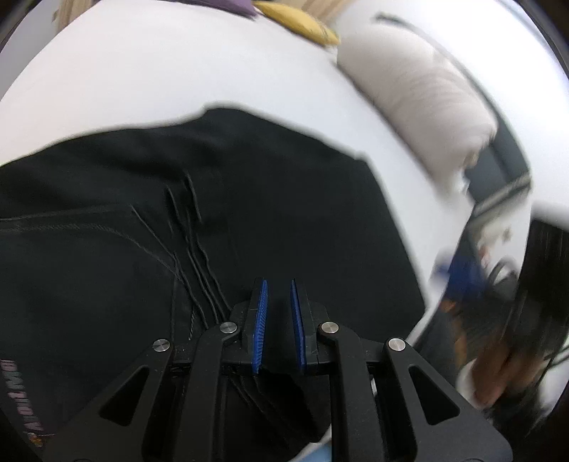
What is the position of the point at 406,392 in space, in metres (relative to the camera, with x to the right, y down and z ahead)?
(0.037, 0.048, 0.043)

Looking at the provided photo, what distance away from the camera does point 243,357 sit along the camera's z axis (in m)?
0.070

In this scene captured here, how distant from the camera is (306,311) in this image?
9.9cm

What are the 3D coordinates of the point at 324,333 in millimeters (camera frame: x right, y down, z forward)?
(18, 41, 80)

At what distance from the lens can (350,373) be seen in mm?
57

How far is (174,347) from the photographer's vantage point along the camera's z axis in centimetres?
7.1

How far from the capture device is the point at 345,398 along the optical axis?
47 mm

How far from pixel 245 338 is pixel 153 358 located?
38mm

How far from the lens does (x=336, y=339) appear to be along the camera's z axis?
76 mm

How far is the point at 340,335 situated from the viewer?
7.9cm

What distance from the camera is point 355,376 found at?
5.5cm

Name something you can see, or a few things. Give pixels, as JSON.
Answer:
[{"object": "yellow pillow", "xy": [294, 21]}, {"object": "white bed", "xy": [142, 71]}, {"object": "black pants", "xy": [248, 213]}, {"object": "rolled white duvet", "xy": [420, 82]}]
